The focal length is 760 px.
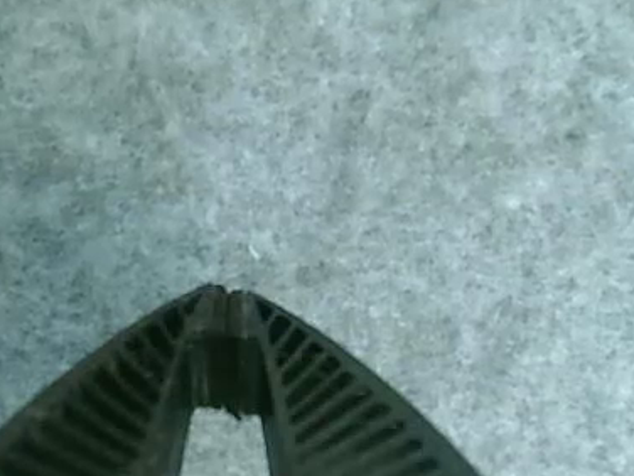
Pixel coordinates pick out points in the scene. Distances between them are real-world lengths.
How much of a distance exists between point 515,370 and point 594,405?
0.017 m

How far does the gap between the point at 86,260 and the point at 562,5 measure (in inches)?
4.01

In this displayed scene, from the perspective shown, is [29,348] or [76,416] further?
[29,348]

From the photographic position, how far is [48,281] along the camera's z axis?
5.17 inches

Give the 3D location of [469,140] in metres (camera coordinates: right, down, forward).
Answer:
(0.029, -0.018, 0.144)

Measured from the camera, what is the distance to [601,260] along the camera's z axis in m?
0.149

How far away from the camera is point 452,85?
0.144m

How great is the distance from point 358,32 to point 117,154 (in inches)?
1.97

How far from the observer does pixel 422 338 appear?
143 mm

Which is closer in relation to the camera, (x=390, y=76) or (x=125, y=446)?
(x=125, y=446)

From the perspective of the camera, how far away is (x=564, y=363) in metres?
0.148

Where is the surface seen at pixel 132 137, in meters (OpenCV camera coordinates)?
(-0.033, -0.018, 0.133)

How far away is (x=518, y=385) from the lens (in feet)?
0.480

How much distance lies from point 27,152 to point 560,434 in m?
0.110

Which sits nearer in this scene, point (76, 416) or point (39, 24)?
point (76, 416)

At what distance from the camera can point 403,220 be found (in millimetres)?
142

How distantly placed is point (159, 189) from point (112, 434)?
5.3 cm

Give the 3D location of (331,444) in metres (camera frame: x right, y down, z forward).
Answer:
(0.002, 0.024, 0.093)

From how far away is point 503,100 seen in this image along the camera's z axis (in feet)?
0.477

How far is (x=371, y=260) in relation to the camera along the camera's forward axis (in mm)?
141

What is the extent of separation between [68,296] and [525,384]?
85 mm
